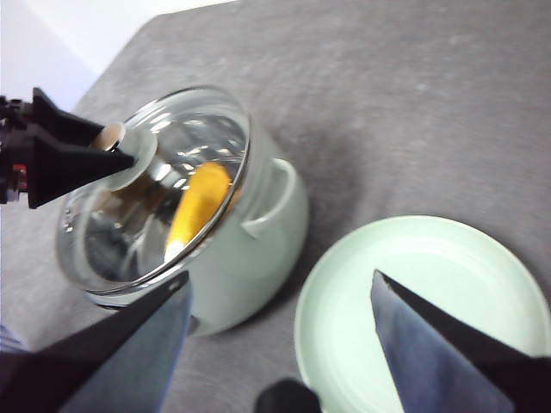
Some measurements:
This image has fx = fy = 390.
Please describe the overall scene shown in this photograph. A pale green pot with a transparent lid is tilted on a grey surface, and a yellow-orange object is visible through the lid. A black gripper at the left reaches toward the knob of the lid, while an empty pale green plate lies to the right of the pot. The dark fingers of another gripper appear along the lower edge of the view.
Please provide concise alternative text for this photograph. Robot gripper at a lidded pot beside a plate
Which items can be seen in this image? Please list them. The image shows a pot, a transparent lid, a yellow-orange object, a plate, black grippers and a grey surface.
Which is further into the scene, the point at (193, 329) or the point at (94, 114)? point at (94, 114)
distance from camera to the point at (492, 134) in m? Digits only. 0.40
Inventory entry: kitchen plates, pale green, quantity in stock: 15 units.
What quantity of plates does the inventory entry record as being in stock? The inventory entry records 15 units in stock.
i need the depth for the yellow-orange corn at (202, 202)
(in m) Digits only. 0.43
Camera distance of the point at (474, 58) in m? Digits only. 0.47
